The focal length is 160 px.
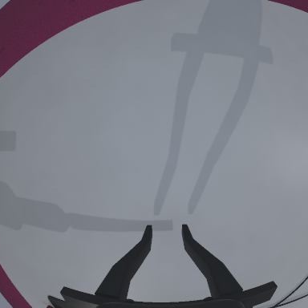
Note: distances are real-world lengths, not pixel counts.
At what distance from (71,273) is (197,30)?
344mm

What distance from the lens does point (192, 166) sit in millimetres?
141

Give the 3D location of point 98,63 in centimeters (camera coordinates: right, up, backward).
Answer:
(-6.2, 9.7, -14.5)

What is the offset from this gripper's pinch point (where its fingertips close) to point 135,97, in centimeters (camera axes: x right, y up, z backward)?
(-2.9, 12.3, -0.9)

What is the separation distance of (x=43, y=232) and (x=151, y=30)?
0.912 feet

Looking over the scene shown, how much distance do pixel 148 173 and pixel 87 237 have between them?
0.344 ft

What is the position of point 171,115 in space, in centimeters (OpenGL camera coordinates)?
(1.5, 3.6, -14.1)

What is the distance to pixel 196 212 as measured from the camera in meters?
0.142

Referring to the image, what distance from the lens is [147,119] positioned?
14.3cm

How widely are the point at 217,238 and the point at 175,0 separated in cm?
29.3

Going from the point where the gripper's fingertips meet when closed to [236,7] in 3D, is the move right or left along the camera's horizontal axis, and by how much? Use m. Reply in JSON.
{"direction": "right", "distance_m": 0.097}

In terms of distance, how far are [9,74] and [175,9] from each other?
0.265m

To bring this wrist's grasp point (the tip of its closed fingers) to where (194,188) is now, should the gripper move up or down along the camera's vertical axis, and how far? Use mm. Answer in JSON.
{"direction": "up", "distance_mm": 38}

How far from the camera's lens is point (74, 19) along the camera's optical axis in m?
1.046

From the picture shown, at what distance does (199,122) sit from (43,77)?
194 millimetres

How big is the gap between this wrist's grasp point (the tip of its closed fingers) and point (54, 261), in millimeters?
175

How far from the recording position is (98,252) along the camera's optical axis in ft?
0.493

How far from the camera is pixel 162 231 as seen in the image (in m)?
0.144

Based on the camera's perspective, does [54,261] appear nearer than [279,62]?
No

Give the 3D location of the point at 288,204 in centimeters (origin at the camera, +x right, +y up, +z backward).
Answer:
(15.8, -6.2, -13.3)

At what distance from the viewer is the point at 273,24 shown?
127mm

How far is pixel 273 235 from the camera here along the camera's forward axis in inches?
5.33

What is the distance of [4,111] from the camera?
0.158 metres
